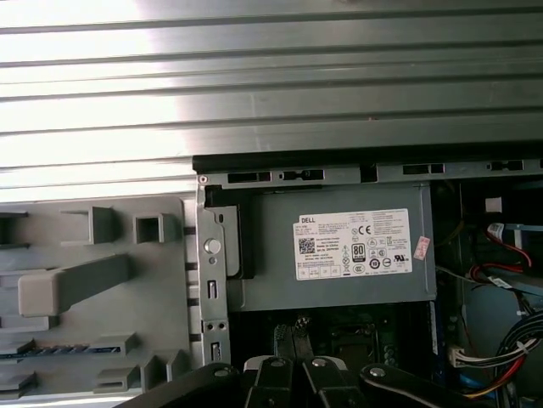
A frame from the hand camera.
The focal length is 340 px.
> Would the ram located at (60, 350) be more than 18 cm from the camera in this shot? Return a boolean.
True
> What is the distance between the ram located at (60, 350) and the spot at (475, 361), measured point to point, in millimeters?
Around 426 mm, point to point.
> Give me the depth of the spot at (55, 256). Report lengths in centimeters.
Around 36.7 cm.
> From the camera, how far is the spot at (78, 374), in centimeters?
Looks like 36.4 cm.
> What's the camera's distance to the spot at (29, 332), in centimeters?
Around 36.4 cm.
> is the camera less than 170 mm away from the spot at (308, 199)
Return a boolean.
False
